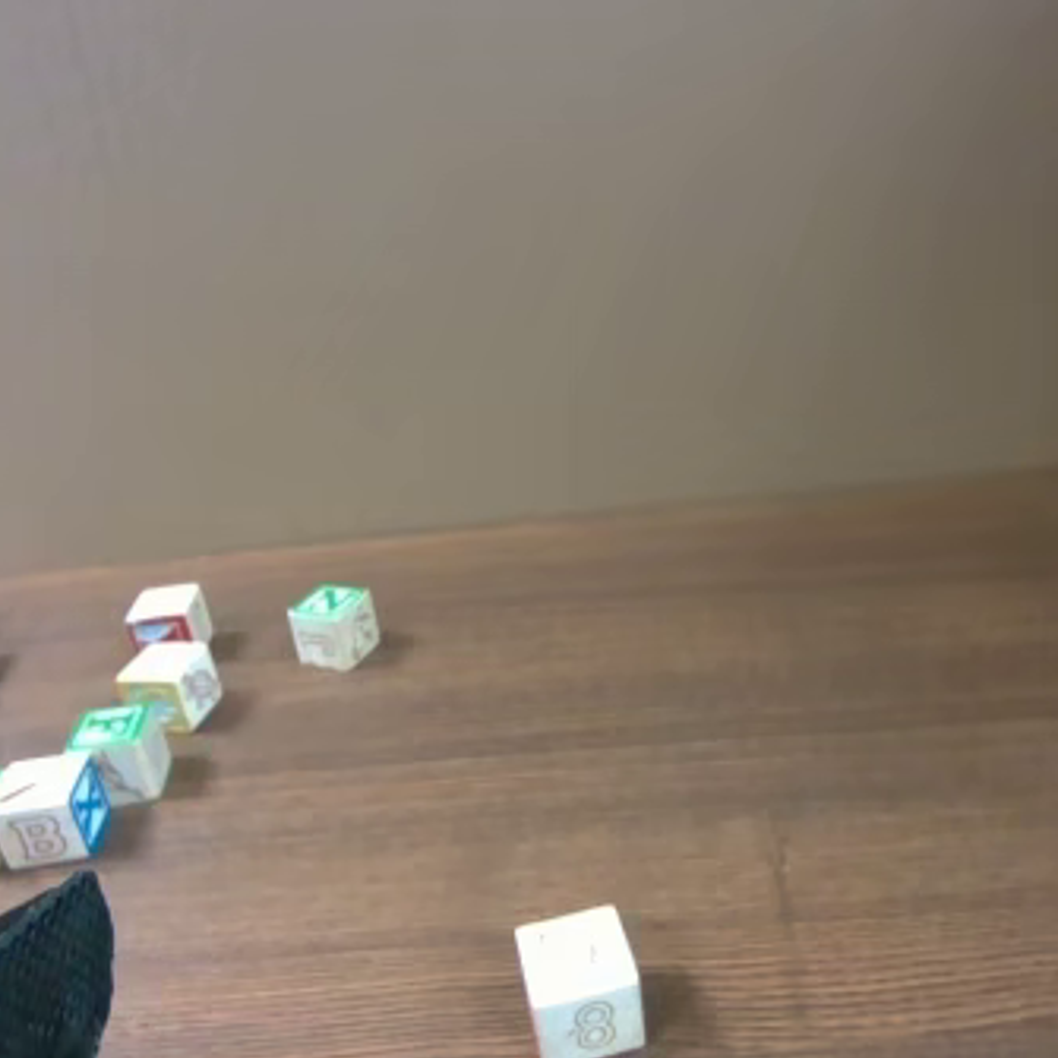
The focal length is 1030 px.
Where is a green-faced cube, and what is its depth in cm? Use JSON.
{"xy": [333, 617], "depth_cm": 48.4}
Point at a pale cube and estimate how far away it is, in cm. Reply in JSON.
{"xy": [585, 990], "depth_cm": 27.9}
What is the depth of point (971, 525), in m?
0.57
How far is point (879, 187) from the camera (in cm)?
56.1
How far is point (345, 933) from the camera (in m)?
0.34
